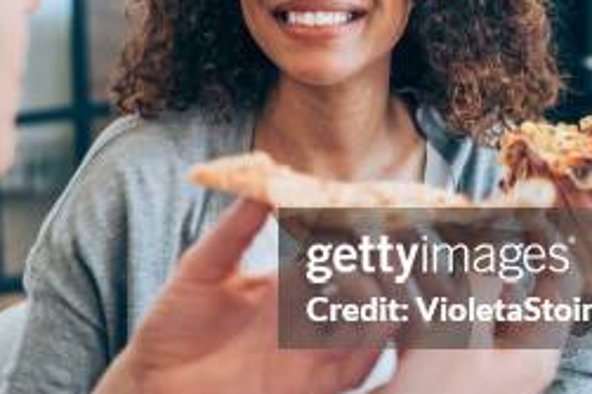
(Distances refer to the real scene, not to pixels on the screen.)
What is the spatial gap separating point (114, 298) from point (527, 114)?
0.51 meters

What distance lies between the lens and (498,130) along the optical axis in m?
1.38

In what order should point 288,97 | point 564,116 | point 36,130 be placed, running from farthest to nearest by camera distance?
1. point 36,130
2. point 564,116
3. point 288,97

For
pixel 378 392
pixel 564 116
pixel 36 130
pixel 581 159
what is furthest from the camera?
pixel 36 130

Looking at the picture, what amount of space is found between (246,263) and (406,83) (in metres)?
0.32

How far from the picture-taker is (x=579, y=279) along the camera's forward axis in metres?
0.89

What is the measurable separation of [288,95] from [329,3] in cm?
13

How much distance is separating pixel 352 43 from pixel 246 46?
15 centimetres

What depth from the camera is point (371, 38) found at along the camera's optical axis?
1.32 metres

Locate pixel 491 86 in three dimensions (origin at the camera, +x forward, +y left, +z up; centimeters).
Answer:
(139, -21, 12)

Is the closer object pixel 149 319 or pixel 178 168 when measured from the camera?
pixel 149 319

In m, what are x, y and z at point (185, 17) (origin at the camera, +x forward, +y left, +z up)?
(1.39, 0.12, 0.20)

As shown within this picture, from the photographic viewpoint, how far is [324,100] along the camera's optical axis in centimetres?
135

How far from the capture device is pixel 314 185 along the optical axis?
0.76 meters

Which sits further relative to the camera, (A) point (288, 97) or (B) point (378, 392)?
(A) point (288, 97)

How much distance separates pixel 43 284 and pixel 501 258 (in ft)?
1.81

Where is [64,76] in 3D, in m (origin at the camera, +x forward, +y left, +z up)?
(3.32, 0.61, 0.32)

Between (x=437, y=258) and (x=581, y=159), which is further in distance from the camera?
(x=581, y=159)

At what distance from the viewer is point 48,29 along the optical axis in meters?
3.28

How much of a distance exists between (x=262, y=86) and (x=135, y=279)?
0.98 ft

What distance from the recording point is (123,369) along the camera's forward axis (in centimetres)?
83

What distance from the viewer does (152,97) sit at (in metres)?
1.35

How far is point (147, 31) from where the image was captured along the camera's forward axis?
141cm
